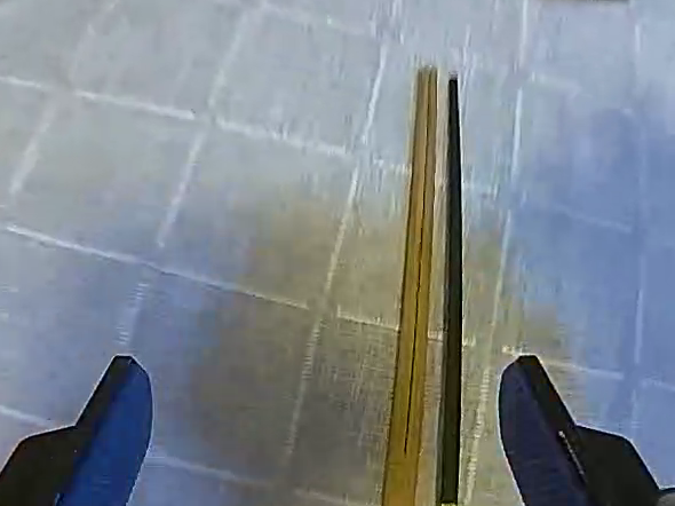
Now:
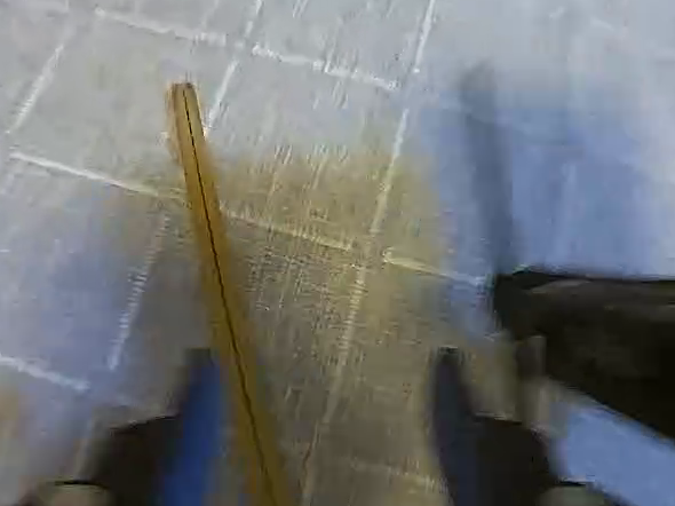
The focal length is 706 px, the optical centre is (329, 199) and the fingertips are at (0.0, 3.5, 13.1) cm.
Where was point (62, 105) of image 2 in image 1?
[48, 181]
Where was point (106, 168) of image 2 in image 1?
[90, 239]
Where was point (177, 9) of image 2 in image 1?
[148, 85]
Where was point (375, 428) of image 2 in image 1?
[329, 464]
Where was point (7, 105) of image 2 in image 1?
out of view
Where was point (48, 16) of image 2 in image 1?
[32, 95]
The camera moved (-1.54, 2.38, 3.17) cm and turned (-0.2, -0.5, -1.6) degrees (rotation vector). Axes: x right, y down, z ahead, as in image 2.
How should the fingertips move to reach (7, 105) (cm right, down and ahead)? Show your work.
Same point in image 1: out of view, so can't triangulate
Depth ≈ 25.0 cm
Right of the camera ≈ -12.4 cm
Down from the camera ≈ -3.6 cm
Offset = (right, down, depth) − fingertips = (-12.4, -3.6, 25.0) − (0.0, 3.5, 13.1) = (-12.4, -7.1, 11.9) cm
If I closed now, would that point be between the fingertips? no
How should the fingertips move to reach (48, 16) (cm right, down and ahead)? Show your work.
Same point in image 1: (32, 95)
Lens distortion: too large to triangulate
Depth ≈ 27.2 cm
Right of the camera ≈ -11.8 cm
Down from the camera ≈ -7.6 cm
Offset = (right, down, depth) − fingertips = (-11.8, -7.6, 27.2) − (0.0, 3.5, 13.1) = (-11.8, -11.1, 14.1) cm
If I closed now, would that point be between the fingertips? no
